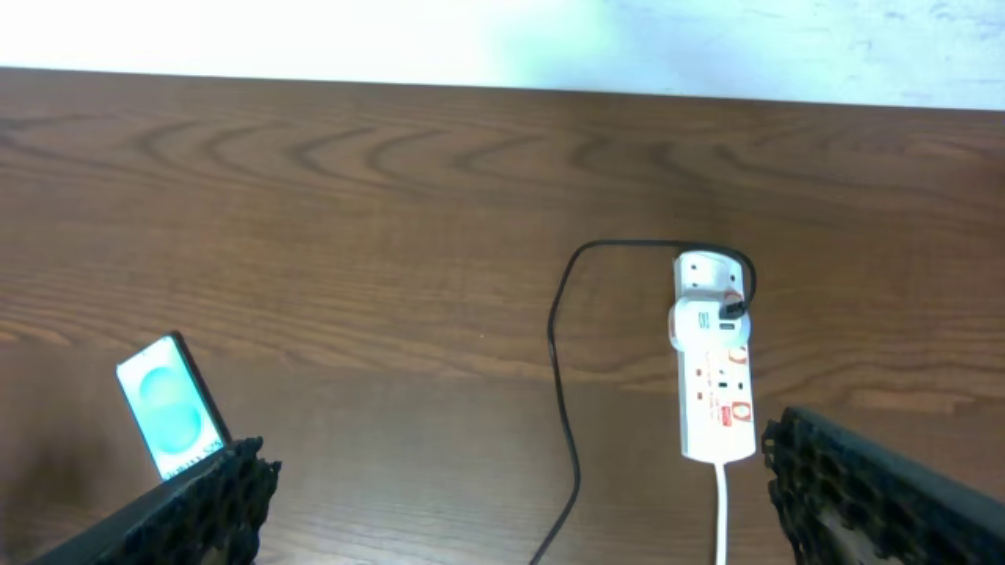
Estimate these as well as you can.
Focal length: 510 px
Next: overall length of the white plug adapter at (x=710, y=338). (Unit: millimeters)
That's around 204 mm.
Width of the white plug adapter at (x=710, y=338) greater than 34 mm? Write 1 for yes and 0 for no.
1
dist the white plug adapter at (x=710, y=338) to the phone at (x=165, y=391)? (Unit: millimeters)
~546 mm
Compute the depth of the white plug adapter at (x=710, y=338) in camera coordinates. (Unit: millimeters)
The white plug adapter at (x=710, y=338) sits about 468 mm away.
